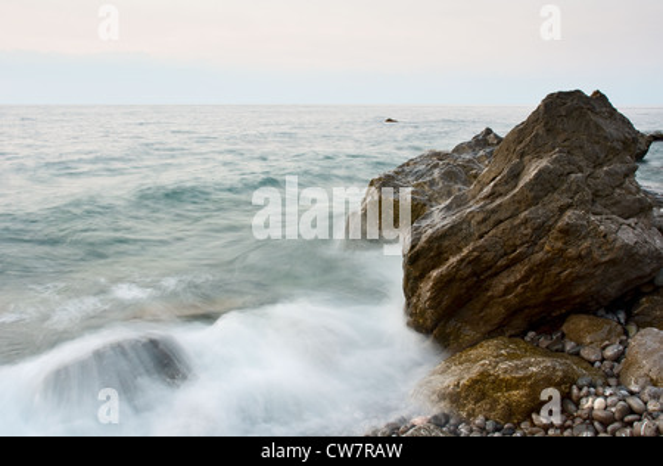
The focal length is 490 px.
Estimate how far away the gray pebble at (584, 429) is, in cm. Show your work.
Edge pixels: (572, 430), (595, 430)
Actual span ≈ 19.3 cm
Span in pixels = 595 - 572 = 23 px
Depth = focal length × actual span / span in pixels = 490 × 19.3 / 23 = 411.2 cm
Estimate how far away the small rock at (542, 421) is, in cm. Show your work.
Edge pixels: (531, 414), (551, 425)
Actual span ≈ 20.7 cm
Span in pixels = √((551 - 531)² + (425 - 414)²) = 23 px
Depth = focal length × actual span / span in pixels = 490 × 20.7 / 23 = 441.0 cm
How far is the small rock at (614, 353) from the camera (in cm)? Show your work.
Edge pixels: (602, 352), (623, 352)
Actual span ≈ 21.5 cm
Span in pixels = 623 - 602 = 21 px
Depth = focal length × actual span / span in pixels = 490 × 21.5 / 21 = 501.7 cm
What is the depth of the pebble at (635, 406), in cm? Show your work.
Edge pixels: (629, 396), (643, 413)
Actual span ≈ 19.2 cm
Span in pixels = √((643 - 629)² + (413 - 396)²) = 22 px
Depth = focal length × actual span / span in pixels = 490 × 19.2 / 22 = 427.6 cm
